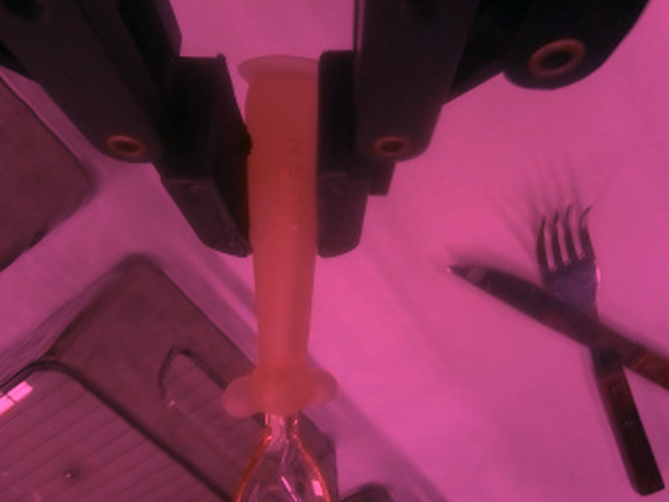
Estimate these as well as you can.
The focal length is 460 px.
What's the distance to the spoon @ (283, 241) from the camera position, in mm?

84

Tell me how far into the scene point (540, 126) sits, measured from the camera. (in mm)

180

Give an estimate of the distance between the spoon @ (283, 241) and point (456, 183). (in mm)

123

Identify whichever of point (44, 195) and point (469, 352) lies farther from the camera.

point (469, 352)

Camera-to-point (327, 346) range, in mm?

221

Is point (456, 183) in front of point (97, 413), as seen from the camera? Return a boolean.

True

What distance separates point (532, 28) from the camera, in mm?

52

